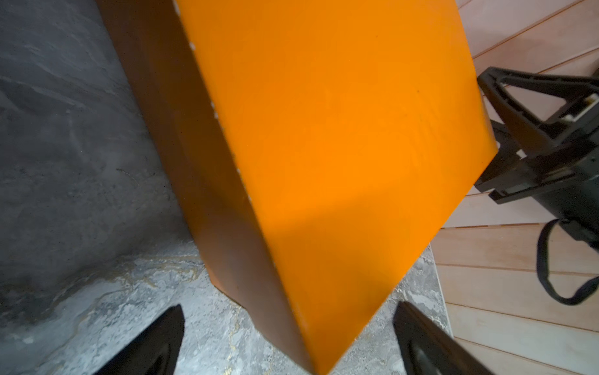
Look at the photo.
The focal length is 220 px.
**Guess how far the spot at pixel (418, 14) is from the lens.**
13.7 cm

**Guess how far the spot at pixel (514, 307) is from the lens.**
36.1 cm

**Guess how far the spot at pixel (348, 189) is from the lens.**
7.9 cm

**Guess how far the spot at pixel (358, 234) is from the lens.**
7.9 cm

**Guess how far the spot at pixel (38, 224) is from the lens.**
10.9 cm

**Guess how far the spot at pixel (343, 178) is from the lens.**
7.8 cm

